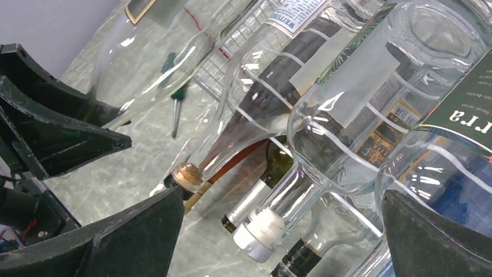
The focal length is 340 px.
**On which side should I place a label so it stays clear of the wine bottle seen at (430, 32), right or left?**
left

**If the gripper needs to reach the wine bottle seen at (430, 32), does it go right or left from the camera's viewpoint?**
right

